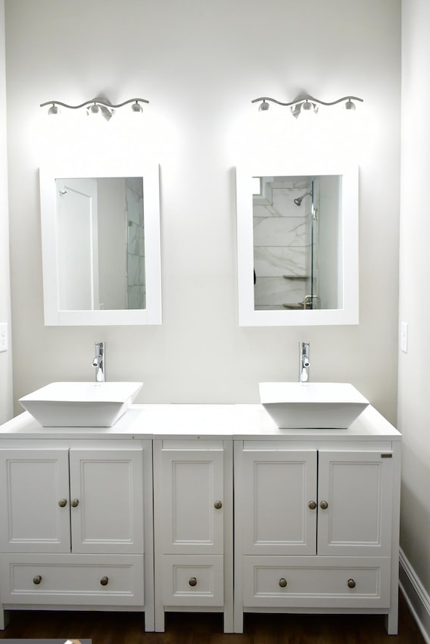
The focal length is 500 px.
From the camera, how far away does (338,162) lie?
226 cm

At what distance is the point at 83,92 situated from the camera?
7.63 feet

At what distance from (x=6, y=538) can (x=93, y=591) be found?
40 cm

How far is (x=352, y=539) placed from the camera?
6.26 ft

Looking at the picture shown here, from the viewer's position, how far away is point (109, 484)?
1949mm

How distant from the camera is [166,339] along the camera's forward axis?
238cm

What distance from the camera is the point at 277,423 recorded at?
195 centimetres

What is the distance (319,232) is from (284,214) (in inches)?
7.1

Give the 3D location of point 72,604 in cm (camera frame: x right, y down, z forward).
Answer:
(-55, 110, 198)

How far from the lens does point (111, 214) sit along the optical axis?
2322 mm

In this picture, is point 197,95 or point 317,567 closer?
point 317,567

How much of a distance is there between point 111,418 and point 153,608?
0.75 metres

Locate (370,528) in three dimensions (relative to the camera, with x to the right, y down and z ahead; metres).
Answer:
(0.59, 0.78, 1.90)

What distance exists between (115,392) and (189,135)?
1.22 m

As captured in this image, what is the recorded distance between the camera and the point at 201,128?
2.31m

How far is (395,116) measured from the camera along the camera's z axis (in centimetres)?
226

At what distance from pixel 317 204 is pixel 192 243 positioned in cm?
60

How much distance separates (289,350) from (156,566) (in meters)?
1.07

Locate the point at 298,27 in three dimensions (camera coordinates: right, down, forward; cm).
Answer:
(38, -134, 225)

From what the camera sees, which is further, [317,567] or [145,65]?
[145,65]

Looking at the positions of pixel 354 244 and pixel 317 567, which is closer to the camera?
pixel 317 567
